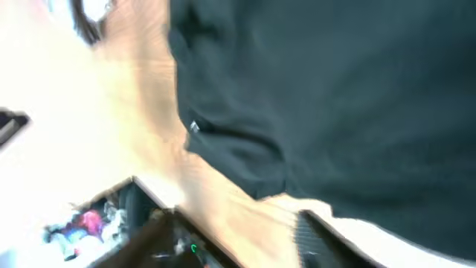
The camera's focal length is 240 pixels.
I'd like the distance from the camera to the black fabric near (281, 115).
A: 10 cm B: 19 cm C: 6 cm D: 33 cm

B

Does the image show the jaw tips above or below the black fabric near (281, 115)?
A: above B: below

B

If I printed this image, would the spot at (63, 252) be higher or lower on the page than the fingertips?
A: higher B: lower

B

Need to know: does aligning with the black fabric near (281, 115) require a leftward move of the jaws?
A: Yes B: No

B

